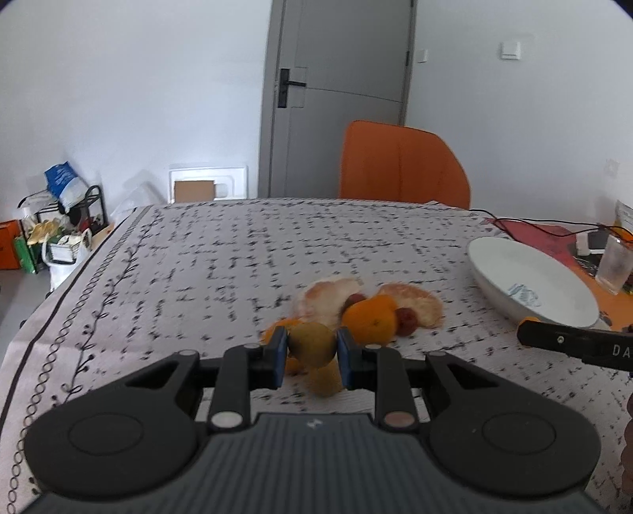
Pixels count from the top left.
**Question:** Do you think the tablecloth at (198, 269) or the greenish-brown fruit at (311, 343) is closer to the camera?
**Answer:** That would be the greenish-brown fruit.

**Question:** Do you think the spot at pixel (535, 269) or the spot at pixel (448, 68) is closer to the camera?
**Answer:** That would be the spot at pixel (535, 269).

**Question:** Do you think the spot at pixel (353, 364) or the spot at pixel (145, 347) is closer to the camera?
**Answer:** That would be the spot at pixel (353, 364).

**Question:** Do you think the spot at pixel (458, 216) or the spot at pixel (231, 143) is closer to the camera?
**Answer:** That would be the spot at pixel (458, 216).

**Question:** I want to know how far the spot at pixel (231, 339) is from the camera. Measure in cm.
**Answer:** It's 22.5 cm away.

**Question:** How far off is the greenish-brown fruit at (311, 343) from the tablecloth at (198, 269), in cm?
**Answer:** It's about 21.2 cm.

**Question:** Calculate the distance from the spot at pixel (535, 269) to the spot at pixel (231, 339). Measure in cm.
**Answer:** Just about 41.6 cm.

